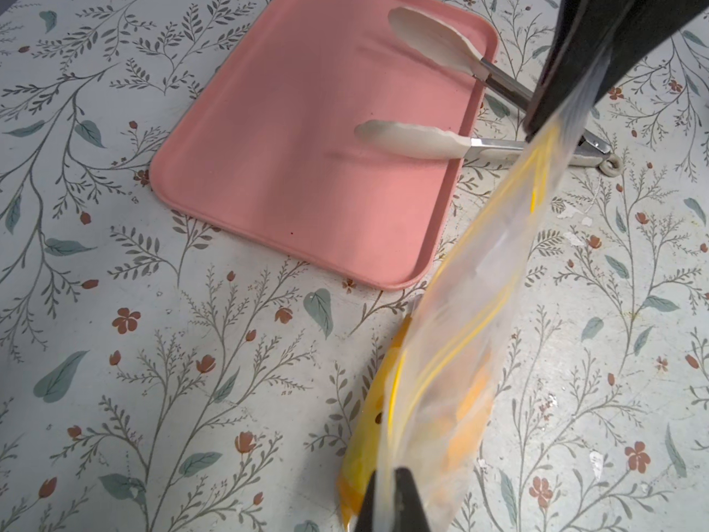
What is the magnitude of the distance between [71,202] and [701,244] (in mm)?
505

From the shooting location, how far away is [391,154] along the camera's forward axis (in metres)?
0.312

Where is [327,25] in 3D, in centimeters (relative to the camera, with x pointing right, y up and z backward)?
(-2.5, 22.1, -37.3)

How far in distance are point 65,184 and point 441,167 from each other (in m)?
0.288

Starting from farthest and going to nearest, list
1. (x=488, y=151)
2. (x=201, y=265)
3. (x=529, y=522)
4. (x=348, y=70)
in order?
(x=348, y=70)
(x=488, y=151)
(x=201, y=265)
(x=529, y=522)

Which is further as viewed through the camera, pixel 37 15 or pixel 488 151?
pixel 37 15

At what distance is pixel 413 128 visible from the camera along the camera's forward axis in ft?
0.886

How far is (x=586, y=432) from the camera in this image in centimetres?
23.0

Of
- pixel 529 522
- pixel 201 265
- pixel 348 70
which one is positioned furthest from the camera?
pixel 348 70

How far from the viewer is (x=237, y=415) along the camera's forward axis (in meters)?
0.232

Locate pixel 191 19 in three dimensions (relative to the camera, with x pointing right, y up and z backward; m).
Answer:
(-0.153, 0.219, -0.372)

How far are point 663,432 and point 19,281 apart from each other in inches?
17.51

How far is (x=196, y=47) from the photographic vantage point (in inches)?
14.07

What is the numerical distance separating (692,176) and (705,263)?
0.293 ft

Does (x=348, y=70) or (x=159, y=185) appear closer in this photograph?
(x=159, y=185)

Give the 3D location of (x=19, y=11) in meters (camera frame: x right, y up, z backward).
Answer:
(-0.297, 0.213, -0.366)

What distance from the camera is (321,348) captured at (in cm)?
24.9

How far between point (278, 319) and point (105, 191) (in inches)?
6.34

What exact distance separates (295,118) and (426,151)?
0.117 m

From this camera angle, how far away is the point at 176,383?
0.786ft

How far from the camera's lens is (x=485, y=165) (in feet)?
1.040

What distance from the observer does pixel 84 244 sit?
275 mm

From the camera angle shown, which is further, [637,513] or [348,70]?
[348,70]
